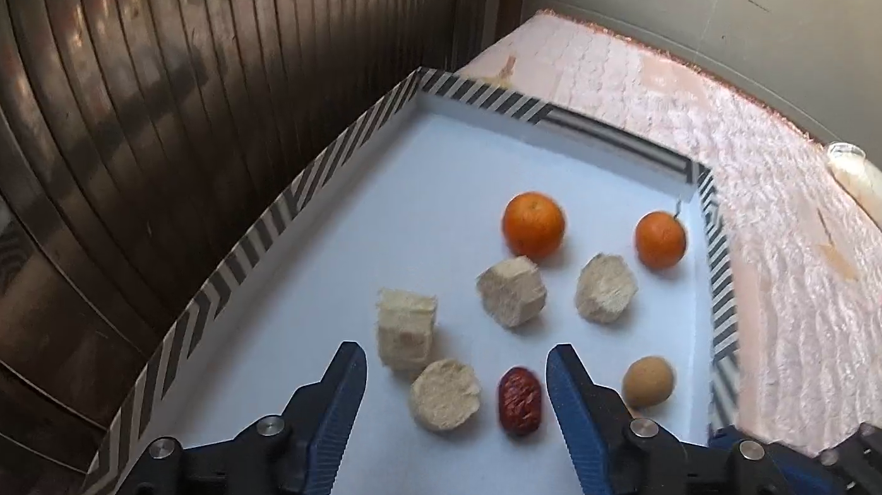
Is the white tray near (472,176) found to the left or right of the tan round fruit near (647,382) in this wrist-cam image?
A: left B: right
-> A
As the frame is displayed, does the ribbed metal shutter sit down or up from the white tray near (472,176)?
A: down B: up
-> B
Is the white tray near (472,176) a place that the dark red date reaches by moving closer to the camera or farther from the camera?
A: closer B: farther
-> B
